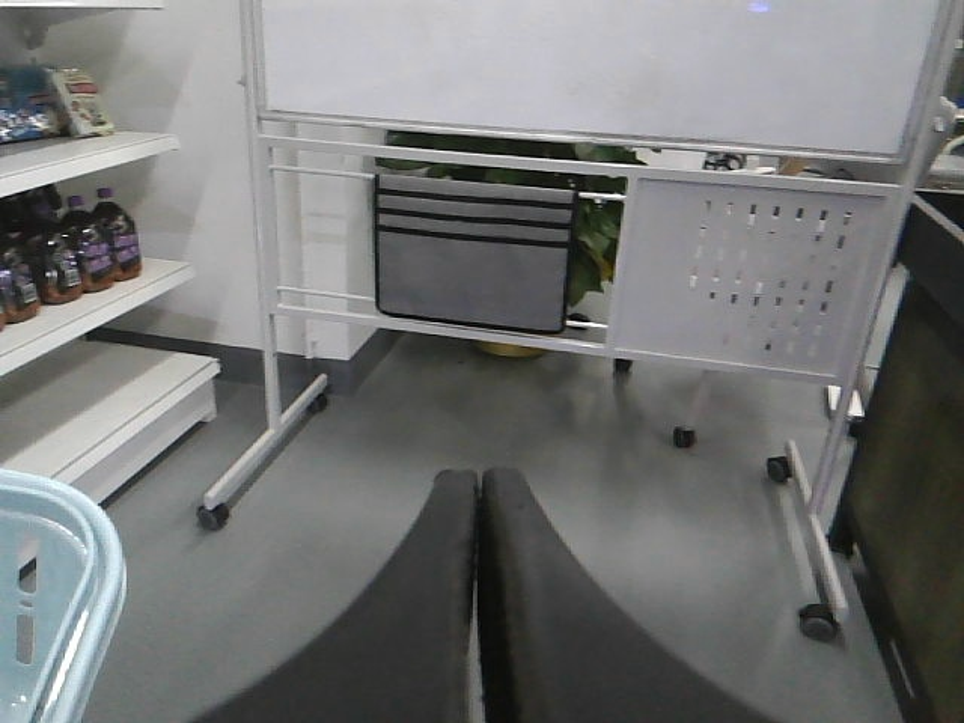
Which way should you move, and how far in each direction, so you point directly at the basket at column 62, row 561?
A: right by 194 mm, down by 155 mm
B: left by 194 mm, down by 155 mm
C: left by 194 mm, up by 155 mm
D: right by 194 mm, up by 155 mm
B
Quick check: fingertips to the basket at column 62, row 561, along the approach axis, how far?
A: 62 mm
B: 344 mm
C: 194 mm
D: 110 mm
C
